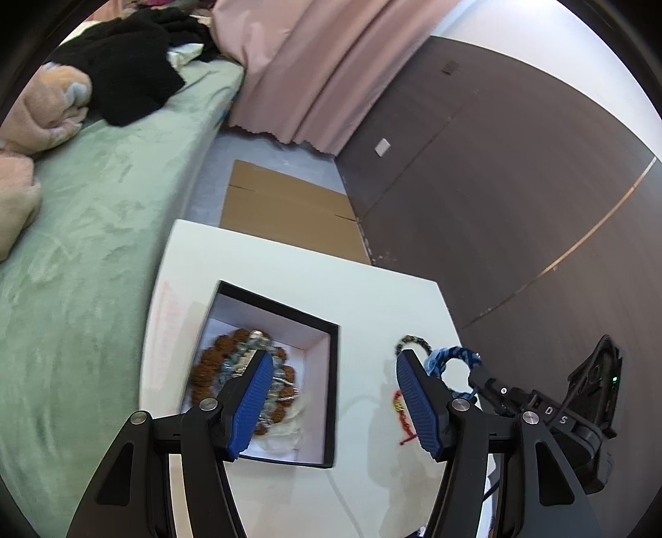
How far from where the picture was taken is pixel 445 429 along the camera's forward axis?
0.066 metres

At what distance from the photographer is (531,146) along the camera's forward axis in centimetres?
53.4

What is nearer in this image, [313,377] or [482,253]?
[313,377]

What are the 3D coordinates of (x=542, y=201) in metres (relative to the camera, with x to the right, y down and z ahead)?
(0.608, -0.251, 0.521)

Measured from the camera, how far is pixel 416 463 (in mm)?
226

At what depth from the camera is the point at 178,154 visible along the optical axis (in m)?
0.304

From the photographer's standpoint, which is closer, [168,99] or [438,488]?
[438,488]

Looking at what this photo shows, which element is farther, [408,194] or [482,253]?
[408,194]

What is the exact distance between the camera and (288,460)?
6.66 inches

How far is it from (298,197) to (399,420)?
3.651 ft

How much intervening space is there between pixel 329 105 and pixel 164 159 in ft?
4.221

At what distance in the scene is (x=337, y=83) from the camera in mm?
1082

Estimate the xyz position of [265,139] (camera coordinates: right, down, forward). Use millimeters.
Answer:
(-420, -912, 1339)

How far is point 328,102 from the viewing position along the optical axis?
3.864ft

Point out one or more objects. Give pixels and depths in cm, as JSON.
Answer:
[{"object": "white table", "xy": [372, 298], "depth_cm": 33.9}]

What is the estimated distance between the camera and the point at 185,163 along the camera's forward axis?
12.28 inches

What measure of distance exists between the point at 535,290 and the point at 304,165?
134.0 centimetres

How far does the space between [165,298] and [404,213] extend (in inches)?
39.22
